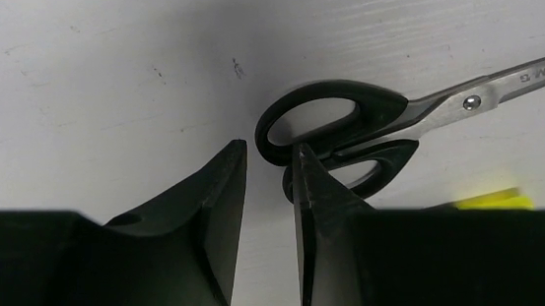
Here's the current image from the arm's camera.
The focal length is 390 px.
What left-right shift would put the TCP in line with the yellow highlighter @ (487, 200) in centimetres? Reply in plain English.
To be in line with the yellow highlighter @ (487, 200), the fingertips should slide 10.7 cm to the right.
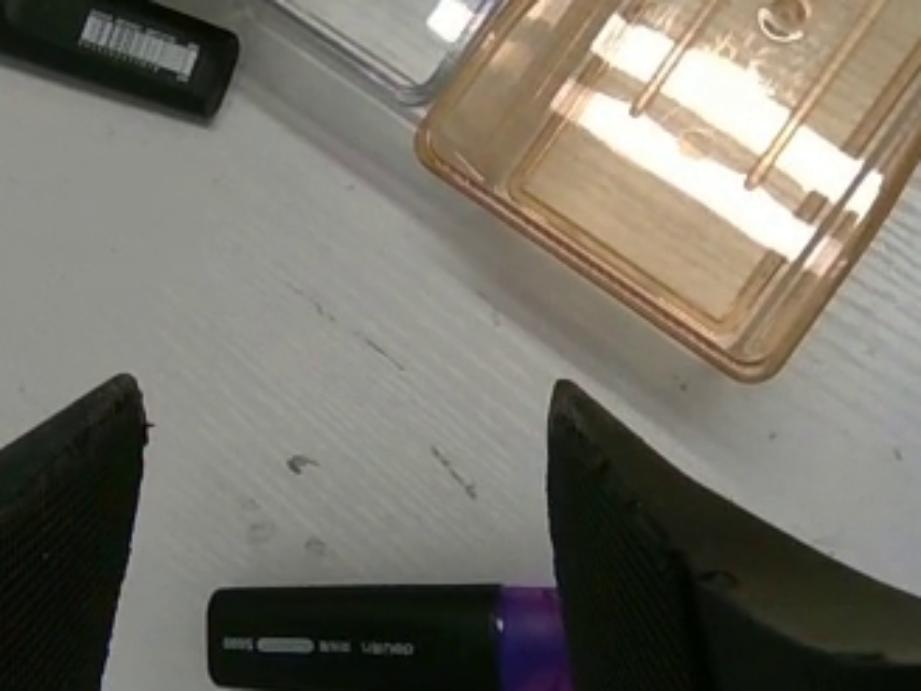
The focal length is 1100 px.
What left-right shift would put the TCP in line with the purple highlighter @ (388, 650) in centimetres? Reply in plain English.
To be in line with the purple highlighter @ (388, 650), the fingertips should slide 0.6 cm to the right.
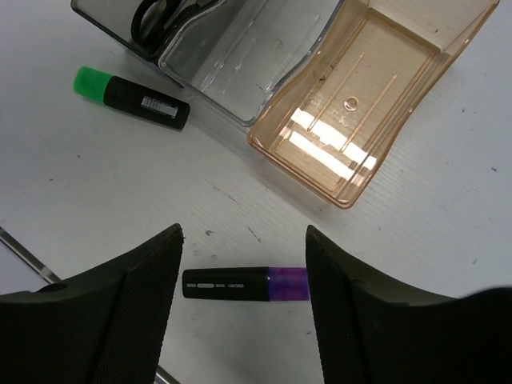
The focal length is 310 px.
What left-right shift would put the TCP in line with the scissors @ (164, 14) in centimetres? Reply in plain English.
To be in line with the scissors @ (164, 14), the fingertips should slide 7.3 cm to the left.
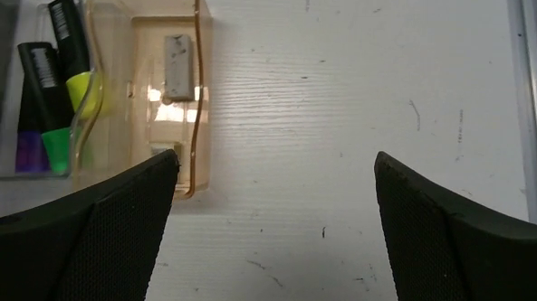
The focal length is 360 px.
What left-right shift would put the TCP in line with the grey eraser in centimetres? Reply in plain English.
To be in line with the grey eraser, the fingertips should slide 8.7 cm to the left.
